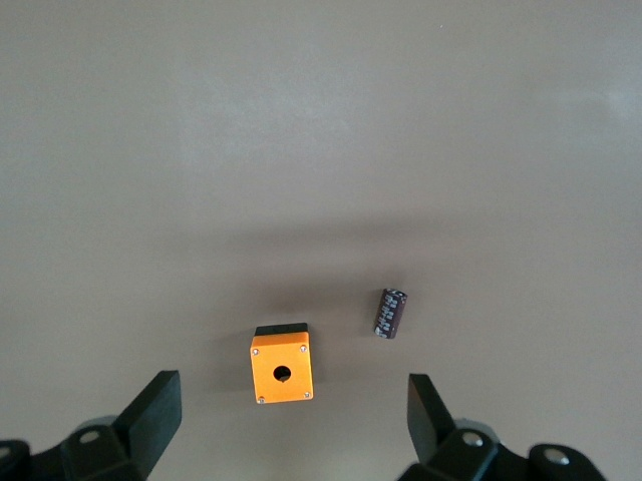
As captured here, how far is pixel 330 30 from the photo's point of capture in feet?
1.511

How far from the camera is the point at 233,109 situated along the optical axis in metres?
0.472

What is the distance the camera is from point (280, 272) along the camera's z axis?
1.700ft

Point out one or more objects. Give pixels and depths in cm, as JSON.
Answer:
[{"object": "button", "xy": [281, 374], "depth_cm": 49.8}]

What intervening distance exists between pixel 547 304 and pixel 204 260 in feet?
1.582

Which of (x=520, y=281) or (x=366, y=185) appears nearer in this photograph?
(x=366, y=185)

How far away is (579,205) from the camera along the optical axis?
0.523m

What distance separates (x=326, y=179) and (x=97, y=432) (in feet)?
1.354

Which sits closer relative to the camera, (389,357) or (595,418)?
(389,357)

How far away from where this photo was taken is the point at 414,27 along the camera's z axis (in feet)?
1.526

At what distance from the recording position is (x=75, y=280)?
50.4 cm

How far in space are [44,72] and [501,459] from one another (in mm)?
573

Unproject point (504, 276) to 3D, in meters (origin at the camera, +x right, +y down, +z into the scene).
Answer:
(0.251, 0.047, 0.538)

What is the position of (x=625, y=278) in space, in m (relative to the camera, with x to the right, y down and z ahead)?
(0.431, 0.052, 0.549)

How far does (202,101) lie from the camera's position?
18.45 inches

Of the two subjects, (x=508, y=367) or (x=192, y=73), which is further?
(x=508, y=367)

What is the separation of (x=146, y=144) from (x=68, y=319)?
258 mm

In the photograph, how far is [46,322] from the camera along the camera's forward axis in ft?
1.686
